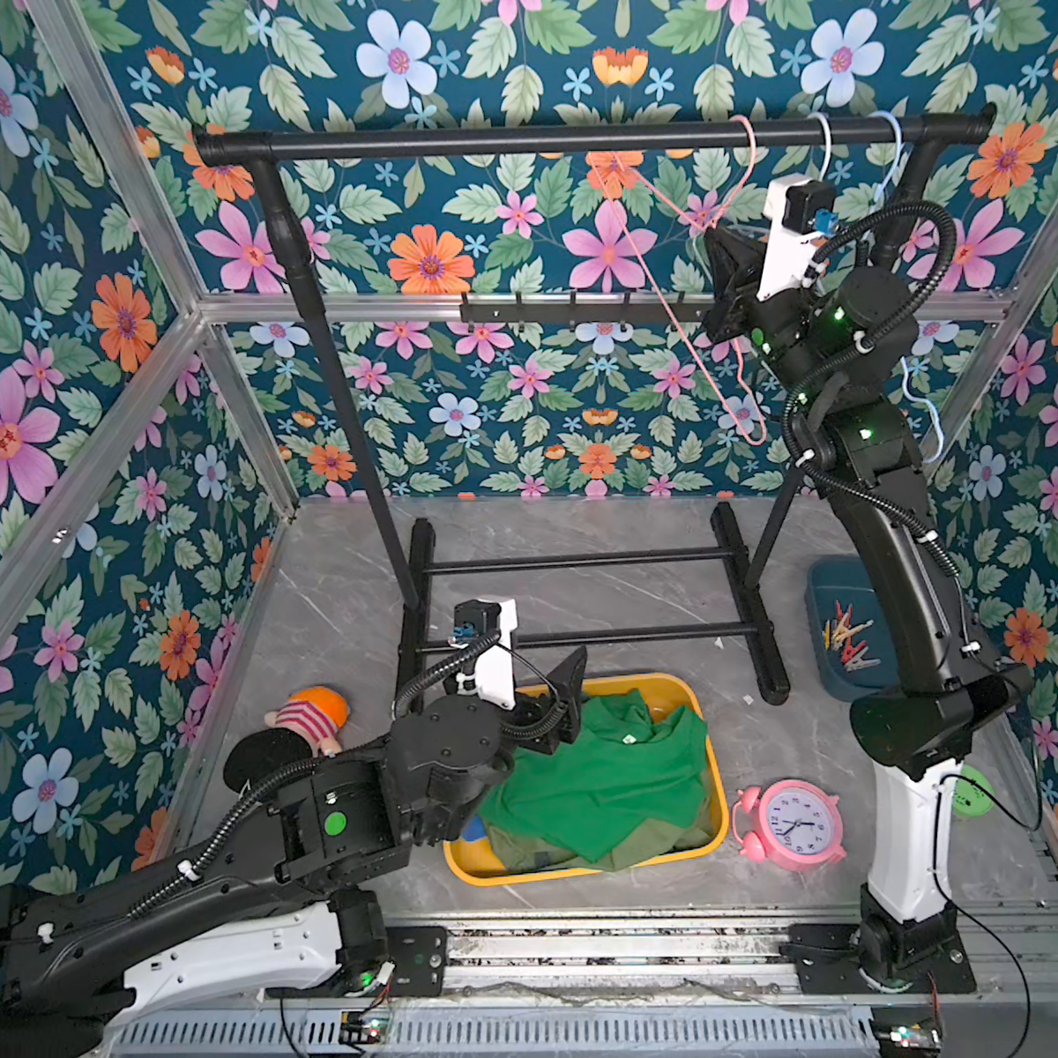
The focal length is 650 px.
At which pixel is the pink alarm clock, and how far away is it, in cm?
(776, 824), 83.1 cm
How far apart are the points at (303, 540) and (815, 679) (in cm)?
90.4
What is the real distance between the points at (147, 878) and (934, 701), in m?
0.575
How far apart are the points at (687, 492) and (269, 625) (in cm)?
78.8
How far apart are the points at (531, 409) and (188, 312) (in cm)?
52.9
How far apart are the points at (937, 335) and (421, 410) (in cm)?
83.8
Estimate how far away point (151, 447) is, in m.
0.880
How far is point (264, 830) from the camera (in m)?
0.448
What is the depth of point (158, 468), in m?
0.894
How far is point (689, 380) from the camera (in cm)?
107.6
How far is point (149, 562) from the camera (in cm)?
88.3
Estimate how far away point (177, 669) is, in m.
0.947
